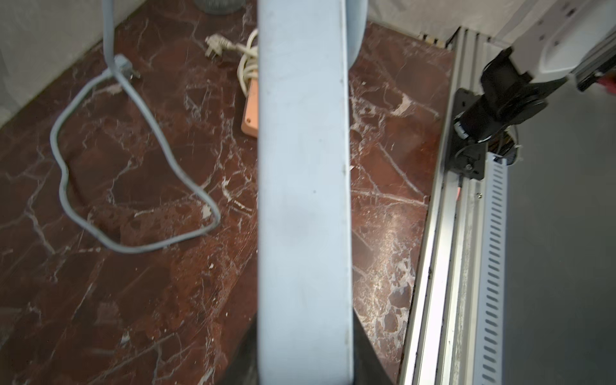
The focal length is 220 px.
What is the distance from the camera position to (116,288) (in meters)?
0.291

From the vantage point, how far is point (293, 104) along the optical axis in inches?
2.54

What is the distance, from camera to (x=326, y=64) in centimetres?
6.5

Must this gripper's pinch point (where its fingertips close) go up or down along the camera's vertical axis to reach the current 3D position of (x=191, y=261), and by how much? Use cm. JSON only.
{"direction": "down", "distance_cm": 4.4}

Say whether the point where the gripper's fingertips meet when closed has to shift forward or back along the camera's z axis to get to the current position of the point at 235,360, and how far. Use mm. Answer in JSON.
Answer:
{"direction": "back", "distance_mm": 31}

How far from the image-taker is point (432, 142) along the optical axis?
1.397 feet

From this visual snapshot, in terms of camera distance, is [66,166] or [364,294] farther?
[66,166]

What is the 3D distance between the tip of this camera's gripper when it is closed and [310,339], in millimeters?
36

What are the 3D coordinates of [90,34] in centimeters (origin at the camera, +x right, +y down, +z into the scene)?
(-44.6, -30.3, 44.4)

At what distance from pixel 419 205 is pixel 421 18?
0.513 meters

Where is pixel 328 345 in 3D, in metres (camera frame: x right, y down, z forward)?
(0.006, 0.040, 0.060)

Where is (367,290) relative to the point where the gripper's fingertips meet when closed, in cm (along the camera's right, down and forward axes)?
(9.0, 8.7, 22.4)

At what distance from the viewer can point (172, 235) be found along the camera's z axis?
32.1 cm

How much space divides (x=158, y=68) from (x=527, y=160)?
75.3cm

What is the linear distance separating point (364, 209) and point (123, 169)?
0.401m

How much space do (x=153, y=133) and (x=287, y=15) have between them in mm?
408

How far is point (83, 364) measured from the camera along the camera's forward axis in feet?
0.853

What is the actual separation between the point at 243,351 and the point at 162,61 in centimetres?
54.2

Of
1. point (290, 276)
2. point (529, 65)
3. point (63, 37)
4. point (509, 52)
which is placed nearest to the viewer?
point (290, 276)

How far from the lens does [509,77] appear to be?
12.02 inches

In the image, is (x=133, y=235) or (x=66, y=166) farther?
(x=66, y=166)

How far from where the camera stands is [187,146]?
0.374m

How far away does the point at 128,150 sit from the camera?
361mm

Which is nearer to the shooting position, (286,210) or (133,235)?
(286,210)

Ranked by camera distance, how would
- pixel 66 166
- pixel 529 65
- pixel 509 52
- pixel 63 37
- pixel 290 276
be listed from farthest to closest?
pixel 63 37
pixel 66 166
pixel 509 52
pixel 529 65
pixel 290 276

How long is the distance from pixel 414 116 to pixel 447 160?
106 mm

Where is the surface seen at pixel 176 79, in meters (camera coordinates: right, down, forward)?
(-0.255, -0.206, 0.423)
